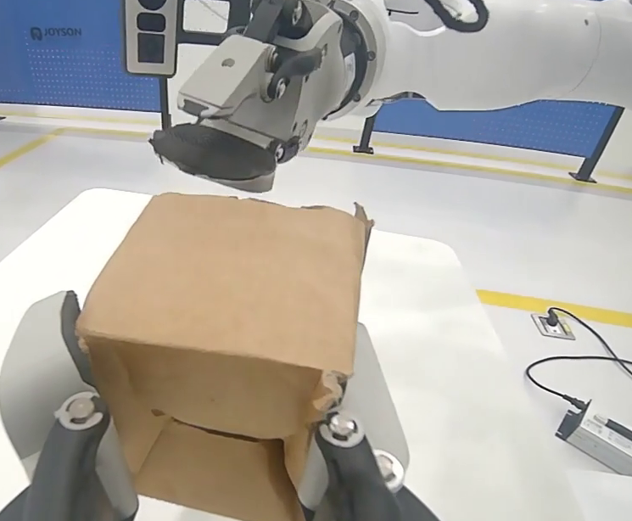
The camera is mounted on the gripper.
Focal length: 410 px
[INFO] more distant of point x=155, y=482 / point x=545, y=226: Point x=545, y=226
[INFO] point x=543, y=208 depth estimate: 2.6 meters
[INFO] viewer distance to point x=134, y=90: 2.9 meters
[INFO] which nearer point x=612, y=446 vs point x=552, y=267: Point x=612, y=446
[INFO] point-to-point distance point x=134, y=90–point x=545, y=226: 2.7 meters
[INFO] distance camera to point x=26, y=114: 3.0 meters
